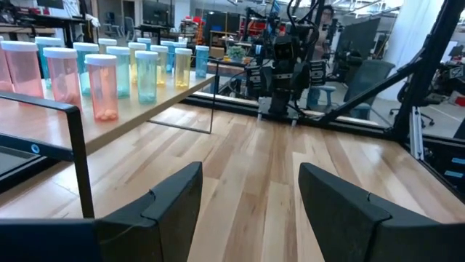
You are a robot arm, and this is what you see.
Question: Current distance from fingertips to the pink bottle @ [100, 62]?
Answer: Roughly 17.8 cm.

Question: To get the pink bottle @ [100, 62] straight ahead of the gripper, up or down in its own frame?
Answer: Up.

